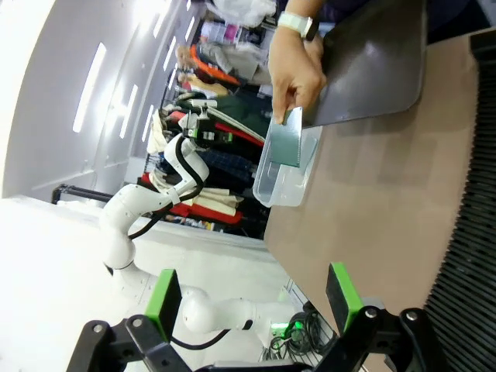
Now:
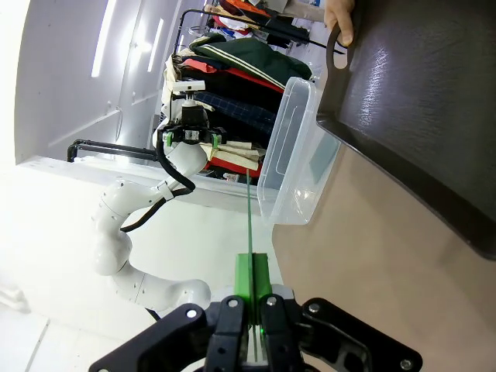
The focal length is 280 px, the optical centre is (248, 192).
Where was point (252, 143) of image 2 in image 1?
[229, 190]
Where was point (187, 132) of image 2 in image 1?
[204, 133]
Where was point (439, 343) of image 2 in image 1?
[419, 200]
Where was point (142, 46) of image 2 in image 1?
[119, 109]
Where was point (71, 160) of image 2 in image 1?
[55, 203]
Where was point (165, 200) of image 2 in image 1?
[172, 205]
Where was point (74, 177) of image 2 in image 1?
[60, 215]
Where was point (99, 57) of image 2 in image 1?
[82, 113]
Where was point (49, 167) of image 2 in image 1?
[34, 205]
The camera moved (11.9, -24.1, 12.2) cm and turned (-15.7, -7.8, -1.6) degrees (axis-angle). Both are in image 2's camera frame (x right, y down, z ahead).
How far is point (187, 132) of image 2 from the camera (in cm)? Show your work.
Same point in image 1: (204, 133)
Lens distortion: small
Without the rotation = (204, 133) rotated by (15.7, 7.8, 1.6) degrees = (243, 46)
Shift in y = 46 − 132 = -86 px
Pixels from centre = 46 − 192 = -146 px
Depth = (focal length × move down − pixels from centre × move ahead) / shift = (280 × (-24.1) − (-146) × 12.2) / (-86) = (-6748 − (-1781.2)) / (-86) = -4966.8 / (-86) = 57.8 cm
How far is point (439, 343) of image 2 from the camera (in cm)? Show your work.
Same point in image 1: (419, 200)
Lens distortion: too large to triangulate
Estimated depth ≈ 21.7 cm
